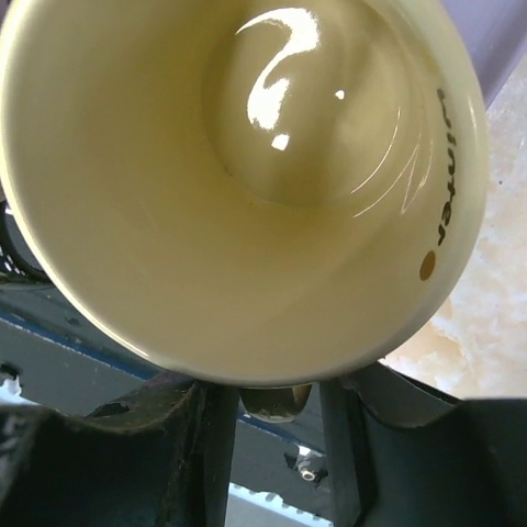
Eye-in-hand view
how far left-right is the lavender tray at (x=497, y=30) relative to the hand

6.7 cm right.

